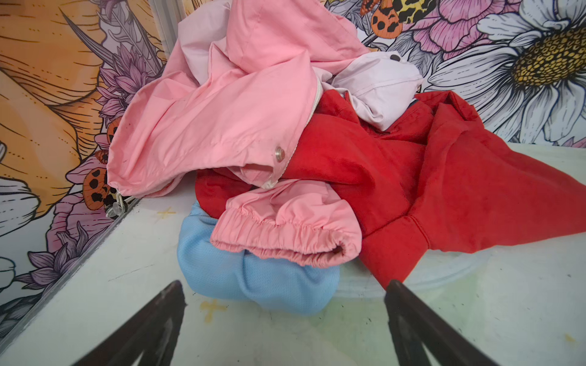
Input: What's the depth to the surface at (407, 246), in centimetres? Use a full sentence.
Output: Looking through the camera, the surface at (407, 246) is about 17cm away.
Input: For the log: distance between the surface at (64, 329) and the surface at (504, 168), in centimetres? Use a full sentence.
Output: The surface at (504, 168) lies at a distance from the surface at (64, 329) of about 47cm.
Input: Find the depth of the surface at (504, 168). (Unit: centimetres) Tell me briefly.
Output: The scene depth at the surface at (504, 168) is 24cm.
Input: Which one is more in the foreground, the surface at (64, 329) or the surface at (61, 171)? Use a full sentence.
Output: From the camera's viewpoint, the closer of the surface at (64, 329) and the surface at (61, 171) is the surface at (64, 329).
Input: Quick one: depth of the surface at (180, 220), in centimetres? Use a full sentence.
Output: In camera coordinates, the surface at (180, 220) has a depth of 26cm.
Input: Say the depth of the surface at (346, 208). (Unit: centimetres) Use a full sentence.
Output: The range from the camera to the surface at (346, 208) is 17cm.
